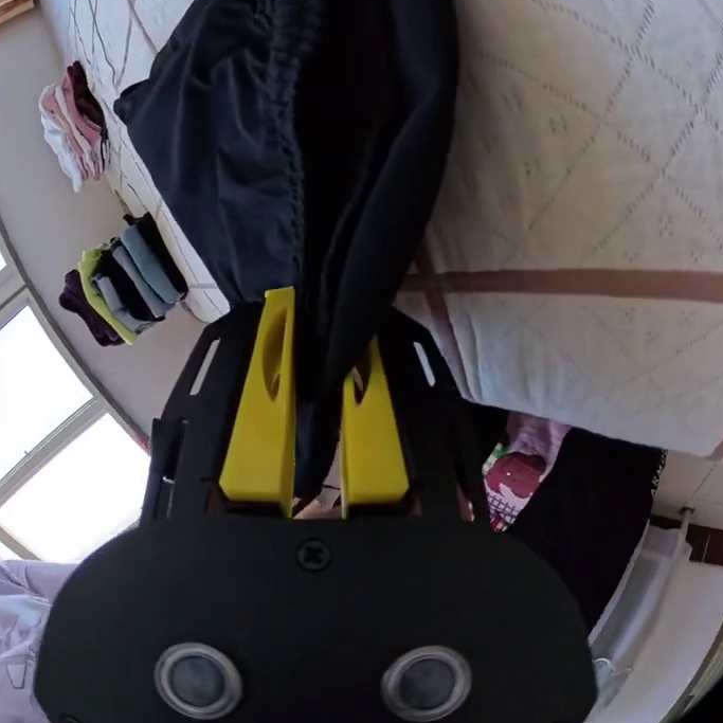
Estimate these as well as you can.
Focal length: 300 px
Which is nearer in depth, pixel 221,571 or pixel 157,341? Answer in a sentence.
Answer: Weighing pixel 221,571 against pixel 157,341 for camera distance, the nearer is pixel 221,571.
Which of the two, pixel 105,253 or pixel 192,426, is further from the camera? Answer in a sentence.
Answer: Checking pixel 105,253 against pixel 192,426, the farther from the camera turns out to be pixel 105,253.
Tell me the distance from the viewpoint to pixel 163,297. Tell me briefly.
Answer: From the lens, pixel 163,297 is about 61.1 cm away.
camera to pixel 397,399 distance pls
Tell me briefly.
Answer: Pixel 397,399 appears at a camera distance of 8.2 cm.
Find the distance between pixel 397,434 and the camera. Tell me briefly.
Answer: By my estimate, pixel 397,434 is 7.4 cm from the camera.
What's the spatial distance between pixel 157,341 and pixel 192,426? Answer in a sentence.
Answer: In the real scene, pixel 157,341 and pixel 192,426 are separated by 124.3 cm, point to point.
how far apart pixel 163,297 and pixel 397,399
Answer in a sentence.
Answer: In the real scene, pixel 163,297 and pixel 397,399 are separated by 74.2 cm, point to point.
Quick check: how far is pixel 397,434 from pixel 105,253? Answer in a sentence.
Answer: The vector from pixel 397,434 to pixel 105,253 has a length of 82.7 cm.
